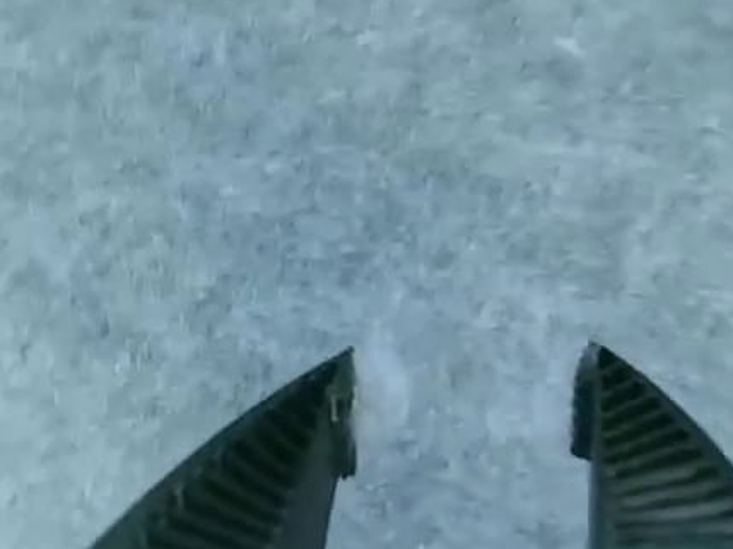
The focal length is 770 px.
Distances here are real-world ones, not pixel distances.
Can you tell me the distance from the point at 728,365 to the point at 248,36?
0.140m

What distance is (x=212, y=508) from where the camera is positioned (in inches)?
3.85

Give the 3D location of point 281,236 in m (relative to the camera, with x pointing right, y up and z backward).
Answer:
(-0.022, 0.010, -0.197)

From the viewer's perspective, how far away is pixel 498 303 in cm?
17.7

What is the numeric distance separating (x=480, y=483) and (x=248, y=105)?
4.36 inches

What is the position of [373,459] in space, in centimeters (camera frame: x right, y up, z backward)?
(0.2, -4.5, -18.8)

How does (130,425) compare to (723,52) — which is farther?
(130,425)

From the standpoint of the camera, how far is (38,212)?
0.741ft

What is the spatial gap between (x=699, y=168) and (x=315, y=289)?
93 mm

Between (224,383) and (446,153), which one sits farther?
(224,383)

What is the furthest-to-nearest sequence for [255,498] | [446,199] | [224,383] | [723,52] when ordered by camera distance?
1. [224,383]
2. [446,199]
3. [723,52]
4. [255,498]

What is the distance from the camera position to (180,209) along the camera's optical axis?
208mm

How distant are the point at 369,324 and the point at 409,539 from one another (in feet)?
0.169

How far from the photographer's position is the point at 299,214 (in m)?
0.196

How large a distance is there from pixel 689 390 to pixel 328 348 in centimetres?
8.4

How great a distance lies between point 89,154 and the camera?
0.219 metres

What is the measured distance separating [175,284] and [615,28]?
0.127 metres

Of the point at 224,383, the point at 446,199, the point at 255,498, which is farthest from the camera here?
the point at 224,383

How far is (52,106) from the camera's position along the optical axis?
0.736ft

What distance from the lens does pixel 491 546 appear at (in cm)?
17.7

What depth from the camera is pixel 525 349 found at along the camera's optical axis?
174mm

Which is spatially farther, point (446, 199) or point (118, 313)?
point (118, 313)

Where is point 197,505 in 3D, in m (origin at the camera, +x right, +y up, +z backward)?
(-0.021, -0.029, -0.098)
